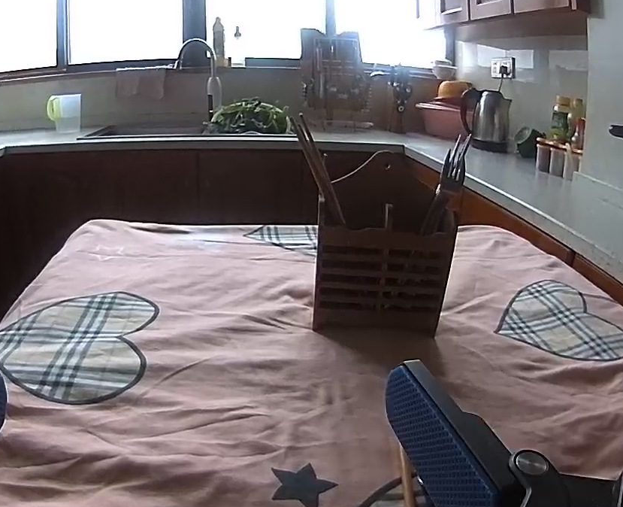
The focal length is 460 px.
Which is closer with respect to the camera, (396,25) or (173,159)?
(173,159)

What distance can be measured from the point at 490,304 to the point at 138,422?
45.3cm

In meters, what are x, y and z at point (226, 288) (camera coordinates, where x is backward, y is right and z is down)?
(-0.570, -0.105, 0.044)

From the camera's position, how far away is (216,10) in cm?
199.0

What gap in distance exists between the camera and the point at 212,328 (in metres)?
0.473

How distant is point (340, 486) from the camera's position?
296mm

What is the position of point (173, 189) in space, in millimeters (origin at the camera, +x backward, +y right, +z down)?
(-1512, -465, -216)

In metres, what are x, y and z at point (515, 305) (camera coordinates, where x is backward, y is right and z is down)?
(-0.577, 0.276, 0.070)

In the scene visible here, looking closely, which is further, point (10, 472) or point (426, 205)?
point (426, 205)

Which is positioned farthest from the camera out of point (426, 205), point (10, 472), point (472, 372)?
point (426, 205)

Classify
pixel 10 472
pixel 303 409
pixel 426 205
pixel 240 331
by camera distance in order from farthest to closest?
pixel 426 205 > pixel 240 331 > pixel 303 409 > pixel 10 472

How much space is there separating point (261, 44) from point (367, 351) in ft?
6.456

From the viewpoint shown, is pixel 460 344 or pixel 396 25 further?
pixel 396 25

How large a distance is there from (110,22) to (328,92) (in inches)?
44.95

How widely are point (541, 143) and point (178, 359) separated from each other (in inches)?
50.89

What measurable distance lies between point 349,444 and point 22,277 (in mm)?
1637

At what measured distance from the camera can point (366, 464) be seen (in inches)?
12.55

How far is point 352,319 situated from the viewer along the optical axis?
501mm

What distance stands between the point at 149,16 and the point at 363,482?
2249mm

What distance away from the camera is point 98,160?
4.685ft

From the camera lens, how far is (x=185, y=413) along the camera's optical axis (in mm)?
346

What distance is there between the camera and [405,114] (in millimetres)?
1953

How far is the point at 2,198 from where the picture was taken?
4.464ft
